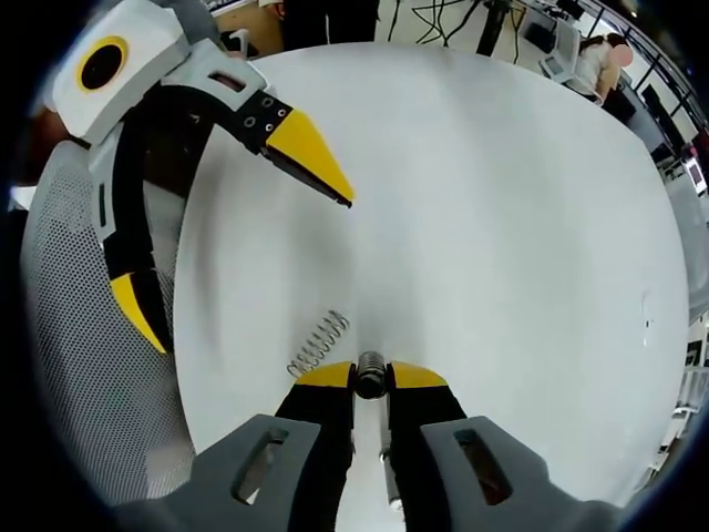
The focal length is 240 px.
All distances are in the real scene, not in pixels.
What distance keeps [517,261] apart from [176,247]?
0.301 meters

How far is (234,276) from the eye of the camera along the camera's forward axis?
0.519 feet

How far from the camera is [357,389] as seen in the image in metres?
0.094

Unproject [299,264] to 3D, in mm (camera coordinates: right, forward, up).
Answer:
(-45, 160, -3)

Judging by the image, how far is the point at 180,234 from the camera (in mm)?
172

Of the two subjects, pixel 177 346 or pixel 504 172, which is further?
pixel 504 172

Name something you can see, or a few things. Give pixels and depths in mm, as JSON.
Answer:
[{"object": "upright pin", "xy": [371, 375], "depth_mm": 100}]

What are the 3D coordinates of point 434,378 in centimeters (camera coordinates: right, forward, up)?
(2.9, 8.5, -4.9)

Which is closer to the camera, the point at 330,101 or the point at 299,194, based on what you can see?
the point at 299,194

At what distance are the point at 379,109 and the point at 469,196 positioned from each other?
0.407 feet

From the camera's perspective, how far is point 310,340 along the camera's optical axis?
146 mm

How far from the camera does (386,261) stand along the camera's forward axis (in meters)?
0.159

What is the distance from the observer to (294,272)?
6.23 inches

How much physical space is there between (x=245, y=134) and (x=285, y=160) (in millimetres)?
27

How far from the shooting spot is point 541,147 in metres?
0.191

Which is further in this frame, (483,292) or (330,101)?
(330,101)

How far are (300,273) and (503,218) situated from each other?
0.164m

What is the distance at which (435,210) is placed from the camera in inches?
6.64
